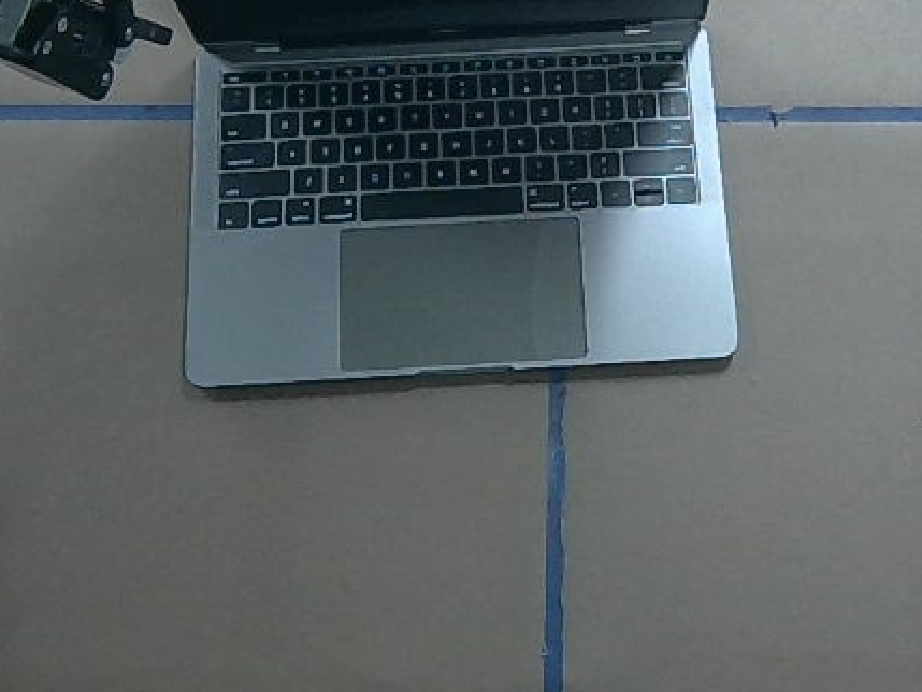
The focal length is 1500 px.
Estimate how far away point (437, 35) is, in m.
0.902
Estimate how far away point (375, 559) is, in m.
0.800
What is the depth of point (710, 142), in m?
0.885
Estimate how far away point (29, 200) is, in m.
0.874
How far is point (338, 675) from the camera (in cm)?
78.3
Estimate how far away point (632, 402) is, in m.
0.833
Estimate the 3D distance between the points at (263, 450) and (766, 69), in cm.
37.2
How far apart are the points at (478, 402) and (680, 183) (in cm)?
17.5
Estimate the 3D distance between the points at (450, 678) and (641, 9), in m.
0.407
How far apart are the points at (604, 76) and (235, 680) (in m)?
0.400
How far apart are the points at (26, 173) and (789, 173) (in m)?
0.449
